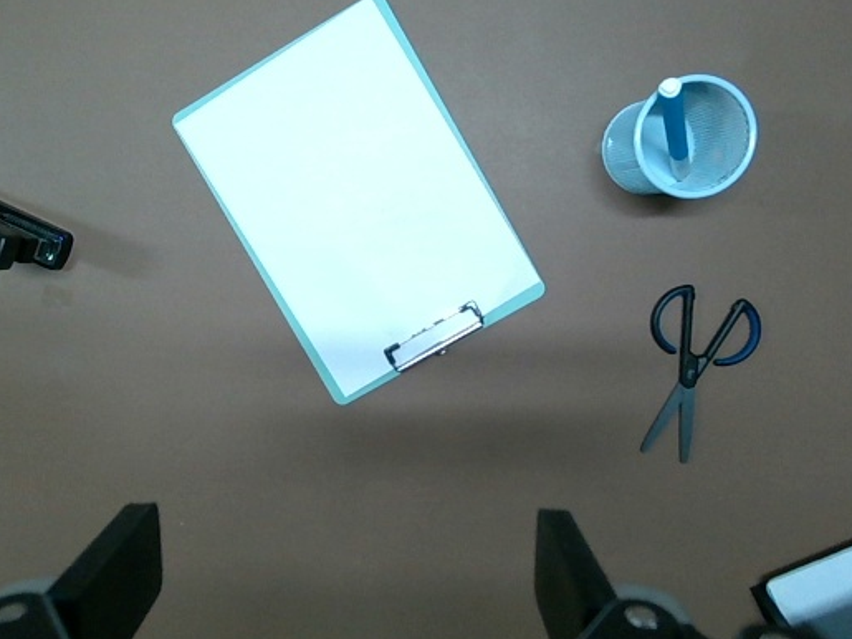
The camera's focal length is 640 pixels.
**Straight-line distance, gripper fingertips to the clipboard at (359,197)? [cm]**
44.3 cm

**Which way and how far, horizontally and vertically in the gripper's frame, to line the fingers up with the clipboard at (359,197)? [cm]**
left by 1.8 cm, up by 9.5 cm

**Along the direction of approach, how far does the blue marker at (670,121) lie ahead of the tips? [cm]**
33.8 cm

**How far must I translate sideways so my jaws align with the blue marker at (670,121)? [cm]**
right by 22.3 cm

